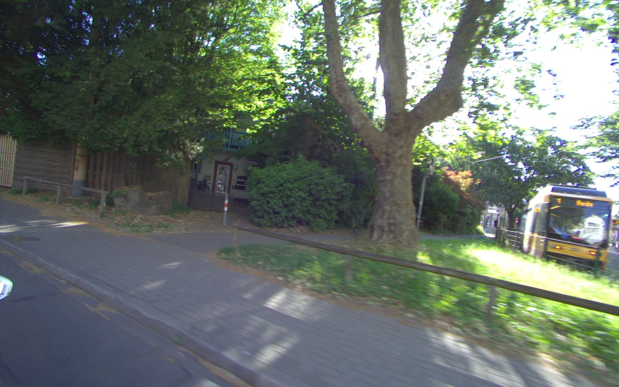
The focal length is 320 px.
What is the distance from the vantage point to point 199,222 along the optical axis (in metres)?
9.50

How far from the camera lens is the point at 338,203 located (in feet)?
40.6

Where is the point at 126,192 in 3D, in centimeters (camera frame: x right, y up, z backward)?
(-567, 28, -975)

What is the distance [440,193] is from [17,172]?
850 inches

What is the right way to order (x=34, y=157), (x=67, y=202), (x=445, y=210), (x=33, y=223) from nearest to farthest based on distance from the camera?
(x=33, y=223)
(x=67, y=202)
(x=34, y=157)
(x=445, y=210)

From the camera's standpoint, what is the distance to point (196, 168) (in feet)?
79.7

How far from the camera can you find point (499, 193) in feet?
98.4

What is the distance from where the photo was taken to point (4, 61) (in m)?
10.6

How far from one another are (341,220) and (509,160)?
32.1 m

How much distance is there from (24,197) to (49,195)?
3.84 feet

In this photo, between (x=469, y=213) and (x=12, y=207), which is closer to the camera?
(x=12, y=207)

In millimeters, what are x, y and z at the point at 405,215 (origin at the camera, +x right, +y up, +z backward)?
(2845, -374, -9548)

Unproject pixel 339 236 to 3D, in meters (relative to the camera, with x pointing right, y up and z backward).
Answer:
(0.99, -1.14, -10.99)

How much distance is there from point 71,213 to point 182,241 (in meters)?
3.62

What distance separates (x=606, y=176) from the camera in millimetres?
21847

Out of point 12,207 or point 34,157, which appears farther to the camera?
point 34,157

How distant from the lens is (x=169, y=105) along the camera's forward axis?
7.95 metres

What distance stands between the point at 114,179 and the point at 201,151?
12.4 feet

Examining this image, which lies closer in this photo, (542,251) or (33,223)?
(33,223)

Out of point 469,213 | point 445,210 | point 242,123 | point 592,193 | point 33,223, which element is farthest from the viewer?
point 469,213

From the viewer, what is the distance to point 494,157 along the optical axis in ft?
111

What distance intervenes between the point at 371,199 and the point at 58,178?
13024 mm

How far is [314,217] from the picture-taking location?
39.3 feet
